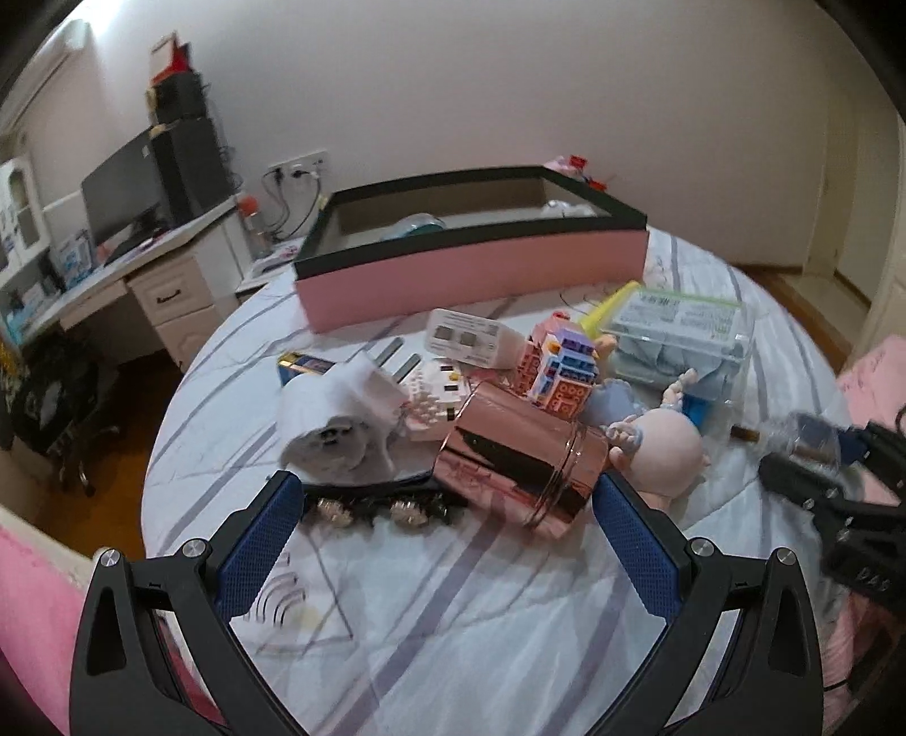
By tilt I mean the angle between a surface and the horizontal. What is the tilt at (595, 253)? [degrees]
about 87 deg
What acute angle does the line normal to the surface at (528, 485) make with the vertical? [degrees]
about 49 deg
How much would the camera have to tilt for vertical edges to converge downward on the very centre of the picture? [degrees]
about 49 deg
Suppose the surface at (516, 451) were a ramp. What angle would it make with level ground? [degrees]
about 28 deg
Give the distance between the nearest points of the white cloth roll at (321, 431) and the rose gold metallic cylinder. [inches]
about 1.3 inches
